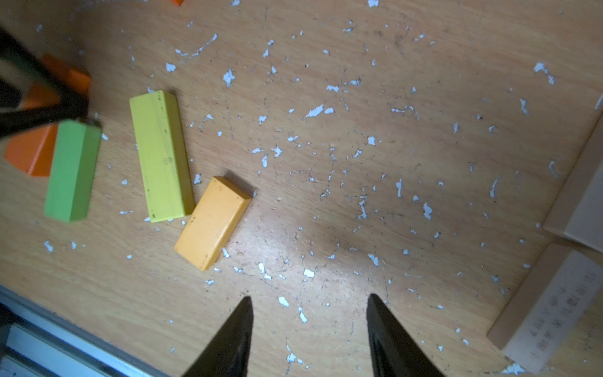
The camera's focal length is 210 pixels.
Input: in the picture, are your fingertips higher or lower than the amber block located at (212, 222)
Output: lower
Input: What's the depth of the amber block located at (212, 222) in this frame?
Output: 152 mm
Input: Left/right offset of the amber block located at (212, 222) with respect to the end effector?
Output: left by 67 mm
